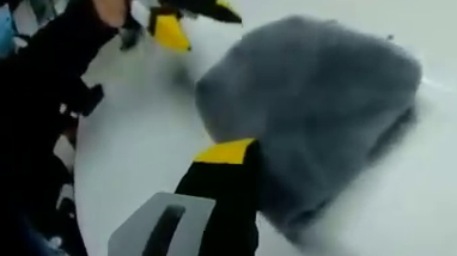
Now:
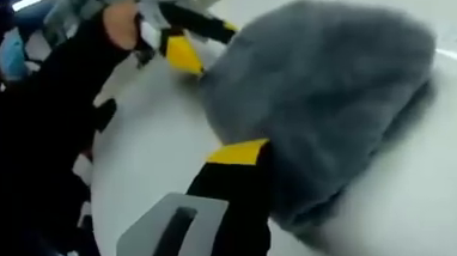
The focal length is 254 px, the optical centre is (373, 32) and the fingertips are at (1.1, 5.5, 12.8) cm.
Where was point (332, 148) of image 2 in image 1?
[321, 161]
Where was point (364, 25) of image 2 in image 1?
[356, 52]
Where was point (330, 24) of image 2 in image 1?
[323, 47]
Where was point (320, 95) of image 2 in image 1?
[311, 111]
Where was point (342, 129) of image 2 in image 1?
[331, 146]
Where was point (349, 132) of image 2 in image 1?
[338, 148]
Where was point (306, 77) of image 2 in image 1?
[299, 92]
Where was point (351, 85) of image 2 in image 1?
[341, 105]
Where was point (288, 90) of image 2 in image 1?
[282, 103]
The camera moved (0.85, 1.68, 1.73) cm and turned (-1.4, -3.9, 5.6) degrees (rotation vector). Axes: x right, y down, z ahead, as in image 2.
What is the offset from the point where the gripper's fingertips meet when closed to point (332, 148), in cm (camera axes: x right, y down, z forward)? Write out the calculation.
In image 1: (321, 161)
Lens distortion: large, but it has little effect on this depth
With the camera's turn undone = (321, 161) rotated by (1.4, 3.9, -5.6) degrees = (351, 156)
Disparity in x = 351 - 332 = 19 px
Pixels from centre = 351 - 373 = -22 px
Depth = (focal length * move right - pixels from centre * move ahead) / disparity = (254 * 0.85 - (-22) * 1.73) / 19 = (215.9 - (-38.06)) / 19 = 253.96 / 19 = 13.4 cm
Right of the camera: about -2.4 cm
Down from the camera: about 6.7 cm
From the fingertips = (right, down, depth) - fingertips = (-2.4, 6.7, 13.4) - (1.1, 5.5, 12.8) = (-3.5, 1.2, 0.6) cm
Between the fingers? maybe
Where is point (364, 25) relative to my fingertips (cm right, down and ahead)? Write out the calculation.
In image 1: (356, 52)
Lens distortion: small
With the camera's turn undone = (356, 52) rotated by (1.4, 3.9, -5.6) degrees = (375, 46)
Disparity in y = 46 - 25 = 21 px
Pixels from centre = 46 - 32 = 14 px
Depth = (focal length * move down - pixels from centre * move ahead) / disparity = (254 * 1.68 - 14 * 1.73) / 21 = (426.72 - 24.22) / 21 = 402.5 / 21 = 19.2 cm
Right of the camera = (x - centre x) * depth / focal length = (364 - 373) * 19.2 / 254 = -0.7 cm
Down from the camera = (y - centre y) * depth / focal length = (25 - 32) * 19.2 / 254 = -0.5 cm
From the fingertips = (right, down, depth) - fingertips = (-0.7, -0.5, 19.2) - (1.1, 5.5, 12.8) = (-1.8, -6.0, 6.4) cm
Between the fingers? no
